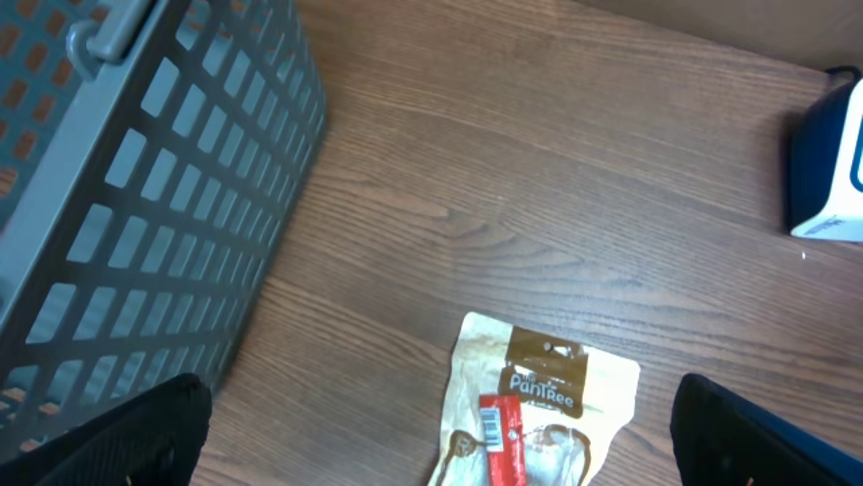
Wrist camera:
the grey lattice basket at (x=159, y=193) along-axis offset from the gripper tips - 0.136 meters
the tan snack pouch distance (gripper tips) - 0.308 meters
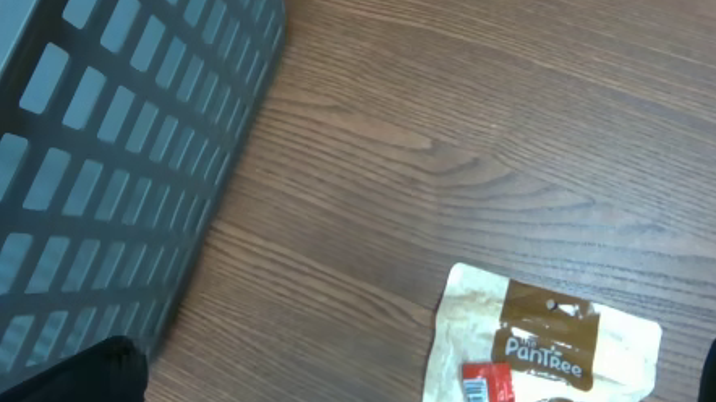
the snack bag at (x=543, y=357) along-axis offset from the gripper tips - 0.202 meters
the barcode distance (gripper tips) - 0.290 meters
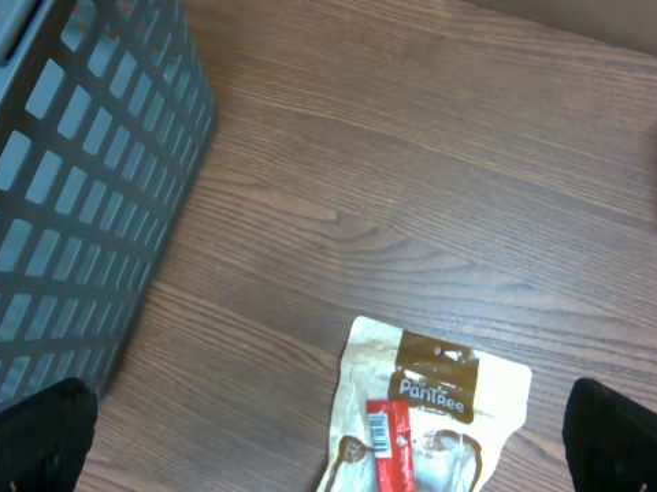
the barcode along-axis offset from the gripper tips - 0.184 meters
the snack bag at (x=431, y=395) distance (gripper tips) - 0.295 meters
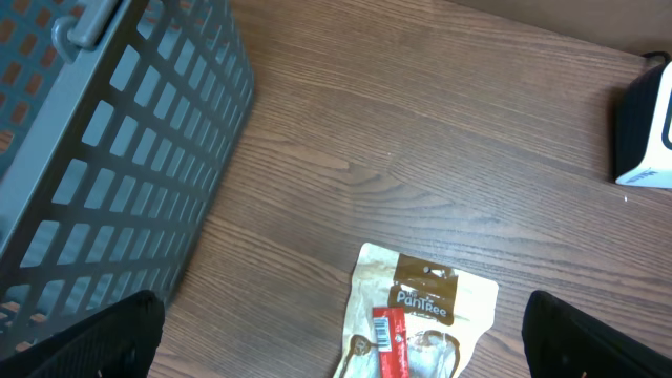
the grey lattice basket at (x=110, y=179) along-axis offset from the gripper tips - 0.126 meters
